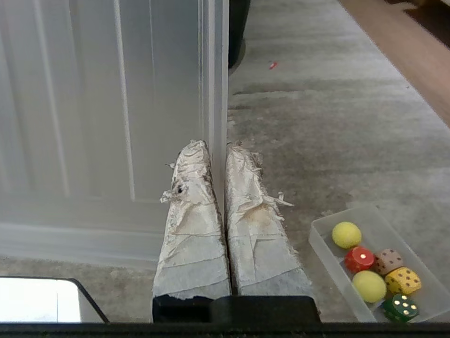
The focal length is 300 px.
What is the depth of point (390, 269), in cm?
67.5
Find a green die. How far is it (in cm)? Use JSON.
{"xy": [400, 309], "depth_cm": 62.1}
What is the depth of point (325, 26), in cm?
156.1
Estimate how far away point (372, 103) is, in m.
1.14
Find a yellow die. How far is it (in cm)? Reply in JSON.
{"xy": [402, 280], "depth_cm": 65.3}
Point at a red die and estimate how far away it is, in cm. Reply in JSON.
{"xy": [358, 257], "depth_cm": 69.0}
